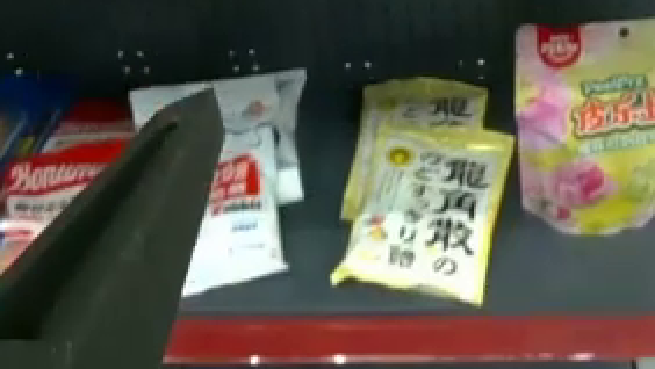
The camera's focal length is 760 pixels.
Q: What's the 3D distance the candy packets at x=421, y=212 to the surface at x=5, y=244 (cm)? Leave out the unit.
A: 37
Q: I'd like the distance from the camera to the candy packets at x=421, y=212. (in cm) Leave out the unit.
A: 70
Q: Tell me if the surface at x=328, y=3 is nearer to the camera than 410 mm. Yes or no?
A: no
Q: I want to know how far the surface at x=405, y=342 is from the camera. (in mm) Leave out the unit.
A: 661
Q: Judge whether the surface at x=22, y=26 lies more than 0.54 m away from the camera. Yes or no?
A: yes
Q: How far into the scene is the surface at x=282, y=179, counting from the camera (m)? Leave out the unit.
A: 0.74
